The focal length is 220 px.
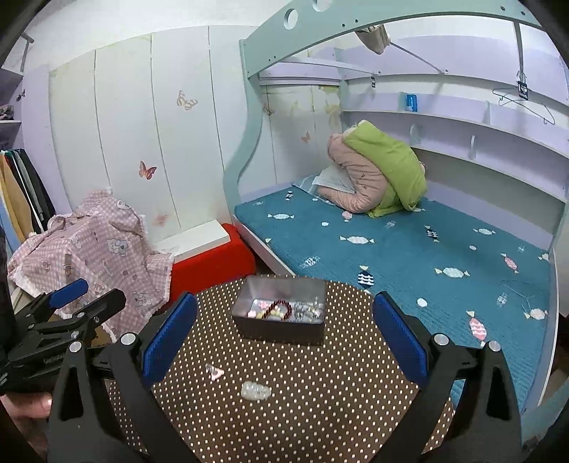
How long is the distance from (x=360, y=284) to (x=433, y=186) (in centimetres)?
107.4

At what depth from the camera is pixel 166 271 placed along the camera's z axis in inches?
44.16

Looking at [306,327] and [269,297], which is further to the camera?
[269,297]

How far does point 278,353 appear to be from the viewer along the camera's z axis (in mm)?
314

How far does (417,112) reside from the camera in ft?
3.56

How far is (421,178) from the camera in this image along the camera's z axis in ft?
3.67

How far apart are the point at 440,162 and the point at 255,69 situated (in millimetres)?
1365

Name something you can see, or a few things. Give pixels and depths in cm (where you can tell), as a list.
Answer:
- brown polka-dot table (320,392): 24.6 cm
- clear beaded bracelet (255,391)
- teal mattress (409,249): 92.1 cm
- dark red bead bracelet (283,309)

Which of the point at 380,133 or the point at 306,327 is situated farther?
the point at 380,133

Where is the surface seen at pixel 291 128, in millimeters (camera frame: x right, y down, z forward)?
(60, -805, 1575)

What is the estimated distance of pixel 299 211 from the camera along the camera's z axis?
1.40 metres

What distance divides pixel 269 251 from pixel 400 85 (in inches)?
59.36

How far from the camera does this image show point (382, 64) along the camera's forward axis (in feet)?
3.91

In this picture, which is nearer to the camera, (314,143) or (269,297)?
(269,297)

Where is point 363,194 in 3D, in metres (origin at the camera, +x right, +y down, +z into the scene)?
(0.459, -0.217, 1.193)

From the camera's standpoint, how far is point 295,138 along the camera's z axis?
5.350 ft

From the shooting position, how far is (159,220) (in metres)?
1.33

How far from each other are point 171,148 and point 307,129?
3.479ft
